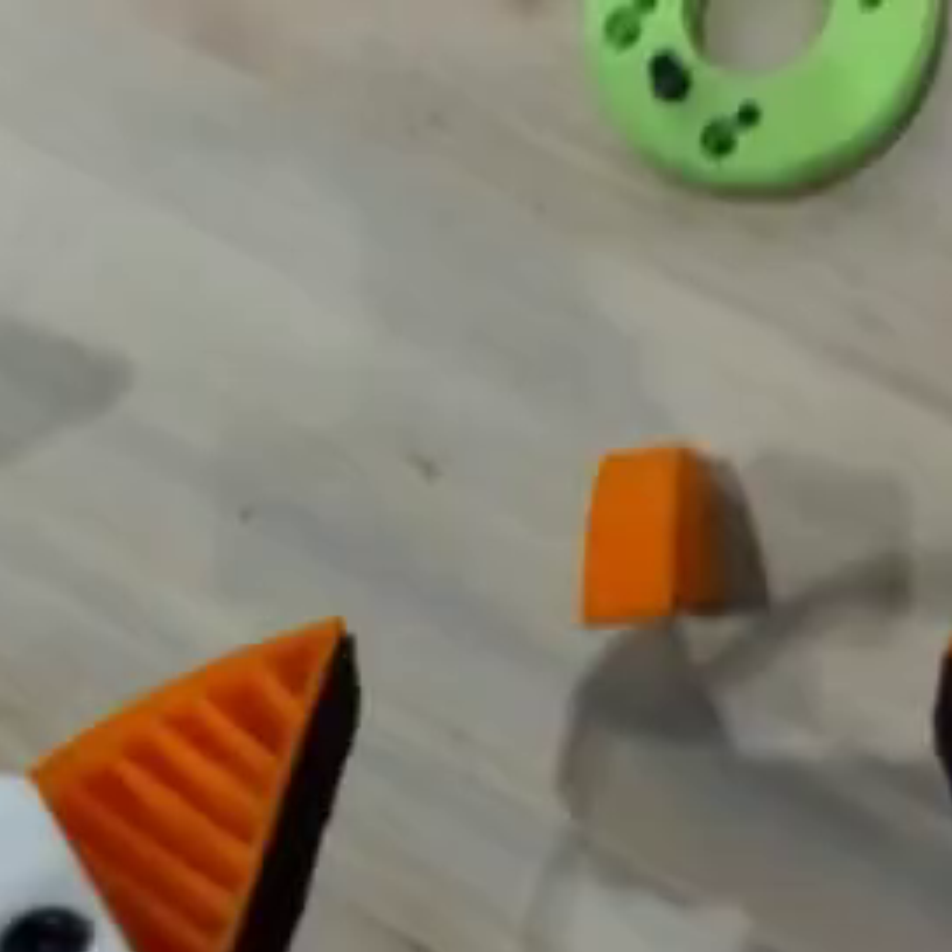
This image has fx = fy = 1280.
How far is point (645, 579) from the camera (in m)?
0.266
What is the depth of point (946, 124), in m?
0.328
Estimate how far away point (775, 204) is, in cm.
33.8
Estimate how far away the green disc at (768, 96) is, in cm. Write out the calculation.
Actual span ≈ 8.0 cm
Endpoints: (603, 96), (922, 96)
Span in pixels = 922 - 603 = 319 px
Distance = focal length · actual span / span in pixels = 1280 · 8.0 / 319 = 32.1 cm
